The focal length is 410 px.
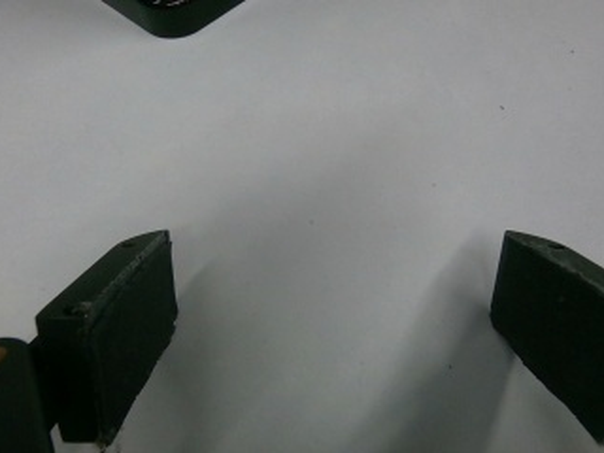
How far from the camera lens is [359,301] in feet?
0.357

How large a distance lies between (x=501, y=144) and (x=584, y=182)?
27mm

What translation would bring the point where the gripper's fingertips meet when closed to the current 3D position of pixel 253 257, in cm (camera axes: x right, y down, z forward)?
(-2.2, 0.1, 0.1)

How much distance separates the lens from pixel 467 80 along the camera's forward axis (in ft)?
0.475

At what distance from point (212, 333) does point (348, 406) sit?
0.125 ft

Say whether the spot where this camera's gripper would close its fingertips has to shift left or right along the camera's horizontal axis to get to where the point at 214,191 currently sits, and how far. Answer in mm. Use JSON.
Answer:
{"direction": "left", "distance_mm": 35}

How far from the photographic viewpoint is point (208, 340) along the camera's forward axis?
104 mm

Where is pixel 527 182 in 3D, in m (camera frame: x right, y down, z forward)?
(0.069, -0.014, 0.126)

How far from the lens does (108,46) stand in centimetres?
15.4

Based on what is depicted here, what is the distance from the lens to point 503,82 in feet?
0.474

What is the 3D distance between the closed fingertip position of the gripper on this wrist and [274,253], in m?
0.016

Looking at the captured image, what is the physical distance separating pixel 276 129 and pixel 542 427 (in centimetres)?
10.8

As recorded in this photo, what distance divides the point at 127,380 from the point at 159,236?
2.9cm

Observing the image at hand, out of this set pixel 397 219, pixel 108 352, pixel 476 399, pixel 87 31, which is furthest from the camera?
pixel 87 31

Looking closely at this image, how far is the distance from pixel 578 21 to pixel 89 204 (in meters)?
0.190

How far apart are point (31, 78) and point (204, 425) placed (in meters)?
0.135

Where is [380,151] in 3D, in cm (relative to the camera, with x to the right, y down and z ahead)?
(2.5, -2.4, 13.1)

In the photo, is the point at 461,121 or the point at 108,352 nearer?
the point at 108,352

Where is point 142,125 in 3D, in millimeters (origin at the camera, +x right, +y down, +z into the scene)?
(-53, -34, 136)

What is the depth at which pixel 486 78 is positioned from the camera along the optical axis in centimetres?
14.5

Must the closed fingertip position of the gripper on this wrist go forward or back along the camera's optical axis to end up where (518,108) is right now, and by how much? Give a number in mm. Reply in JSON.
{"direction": "forward", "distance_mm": 25}

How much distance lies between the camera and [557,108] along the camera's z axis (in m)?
0.139

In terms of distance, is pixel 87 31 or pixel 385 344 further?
pixel 87 31

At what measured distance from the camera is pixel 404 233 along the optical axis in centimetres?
11.8

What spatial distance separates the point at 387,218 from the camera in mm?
120

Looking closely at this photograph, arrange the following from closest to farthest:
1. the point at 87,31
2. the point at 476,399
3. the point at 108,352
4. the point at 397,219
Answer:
the point at 108,352
the point at 476,399
the point at 397,219
the point at 87,31

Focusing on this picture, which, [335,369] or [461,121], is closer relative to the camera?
[335,369]
